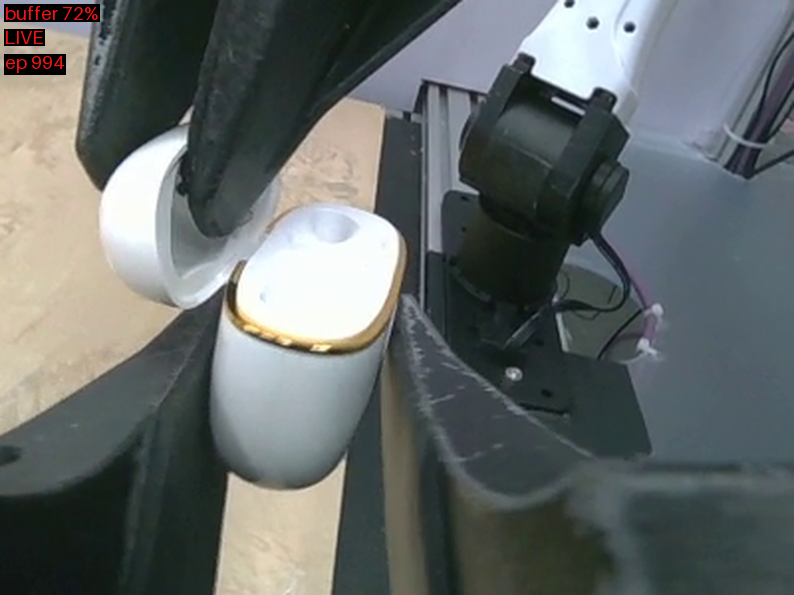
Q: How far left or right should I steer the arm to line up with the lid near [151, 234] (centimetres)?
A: Should be 1.7 cm left.
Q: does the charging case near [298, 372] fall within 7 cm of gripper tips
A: yes
